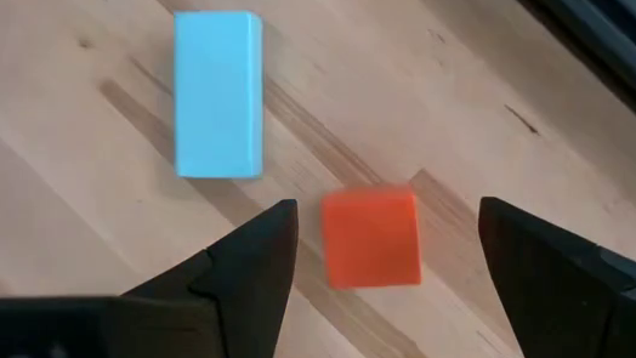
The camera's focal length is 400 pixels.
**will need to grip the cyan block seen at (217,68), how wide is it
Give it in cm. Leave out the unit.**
3.1

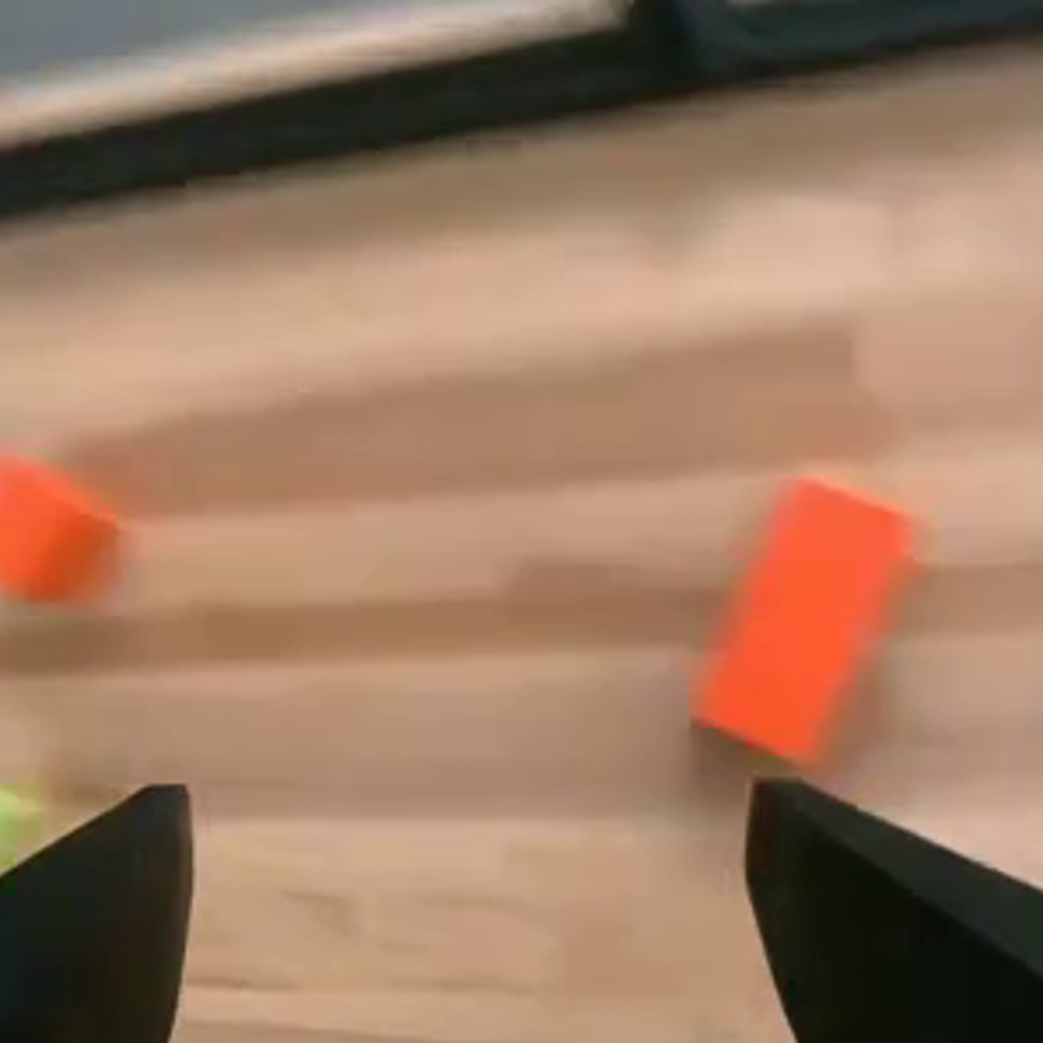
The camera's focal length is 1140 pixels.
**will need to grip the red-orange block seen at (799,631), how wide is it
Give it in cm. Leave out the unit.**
3.2

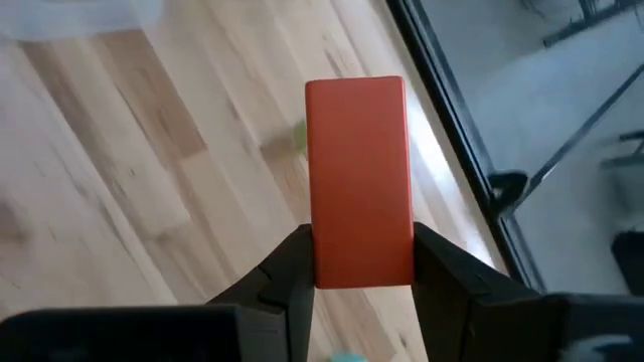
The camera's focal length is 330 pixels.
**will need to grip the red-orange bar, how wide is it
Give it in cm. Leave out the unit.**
2.9

